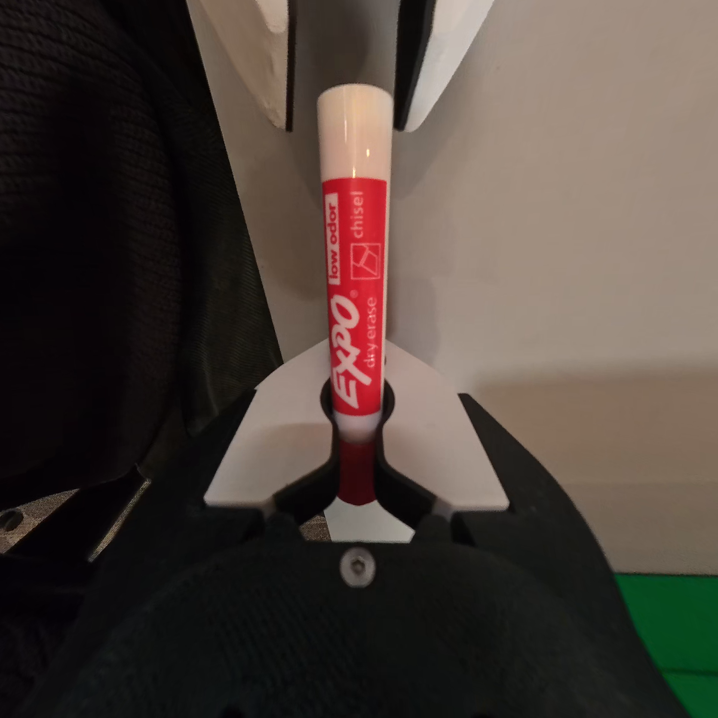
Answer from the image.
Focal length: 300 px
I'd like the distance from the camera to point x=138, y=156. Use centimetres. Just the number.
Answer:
15.0
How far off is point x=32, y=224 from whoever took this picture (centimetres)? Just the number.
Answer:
12.5
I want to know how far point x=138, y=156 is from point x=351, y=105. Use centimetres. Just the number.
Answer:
14.4
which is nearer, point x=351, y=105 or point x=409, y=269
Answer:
point x=351, y=105
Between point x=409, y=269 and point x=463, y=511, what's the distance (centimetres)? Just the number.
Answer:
10.7
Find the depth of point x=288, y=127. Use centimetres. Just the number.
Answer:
7.6
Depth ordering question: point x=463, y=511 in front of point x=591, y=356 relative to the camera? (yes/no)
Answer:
yes
